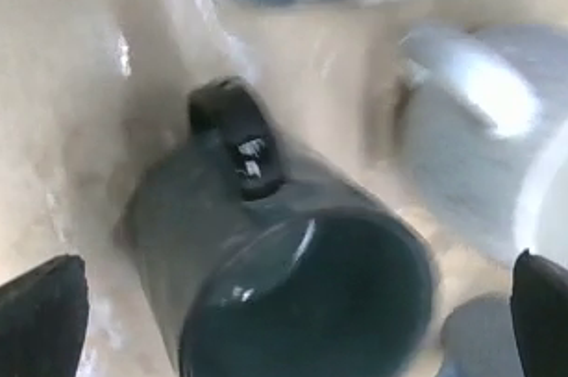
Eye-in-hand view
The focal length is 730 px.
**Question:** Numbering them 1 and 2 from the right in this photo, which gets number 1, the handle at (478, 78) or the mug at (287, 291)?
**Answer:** the handle

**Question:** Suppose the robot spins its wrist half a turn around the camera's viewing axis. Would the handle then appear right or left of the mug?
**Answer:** left

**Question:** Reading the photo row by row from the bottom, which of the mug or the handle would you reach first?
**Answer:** the mug

